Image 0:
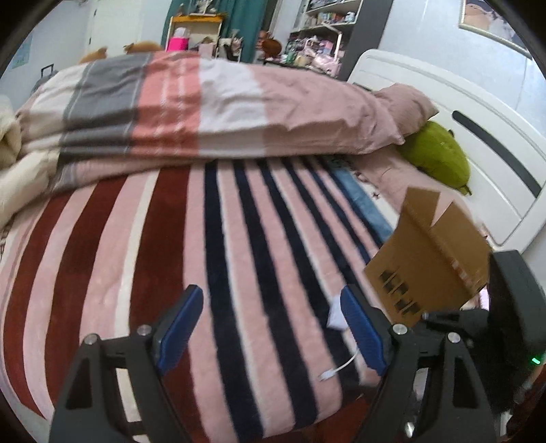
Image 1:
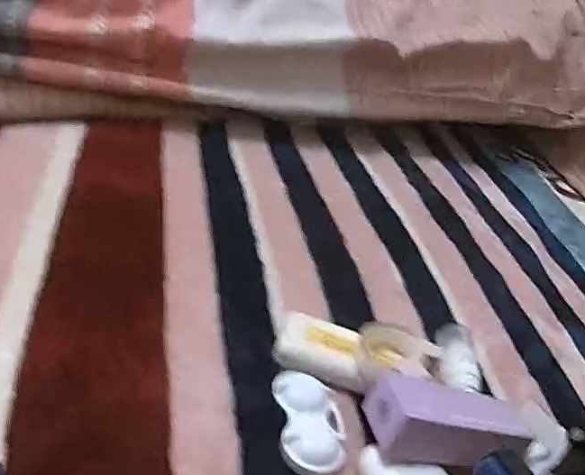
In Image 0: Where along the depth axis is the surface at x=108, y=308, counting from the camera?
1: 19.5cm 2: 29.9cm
1
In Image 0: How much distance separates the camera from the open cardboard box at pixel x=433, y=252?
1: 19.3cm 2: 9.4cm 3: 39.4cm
1
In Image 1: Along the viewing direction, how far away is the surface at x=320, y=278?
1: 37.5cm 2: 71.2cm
1
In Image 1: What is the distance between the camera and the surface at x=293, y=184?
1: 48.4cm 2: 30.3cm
1
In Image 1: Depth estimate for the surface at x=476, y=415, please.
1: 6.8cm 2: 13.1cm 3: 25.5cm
3
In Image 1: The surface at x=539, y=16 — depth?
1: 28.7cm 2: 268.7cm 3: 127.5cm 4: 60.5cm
4
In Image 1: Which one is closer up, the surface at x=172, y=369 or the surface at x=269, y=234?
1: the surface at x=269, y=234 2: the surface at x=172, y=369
2
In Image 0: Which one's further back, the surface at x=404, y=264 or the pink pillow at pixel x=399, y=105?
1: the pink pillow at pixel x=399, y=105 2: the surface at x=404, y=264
1
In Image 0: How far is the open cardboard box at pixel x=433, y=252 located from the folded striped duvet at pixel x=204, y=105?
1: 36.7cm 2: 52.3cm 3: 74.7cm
2
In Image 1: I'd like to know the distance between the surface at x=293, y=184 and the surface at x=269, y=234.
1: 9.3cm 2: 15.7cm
1
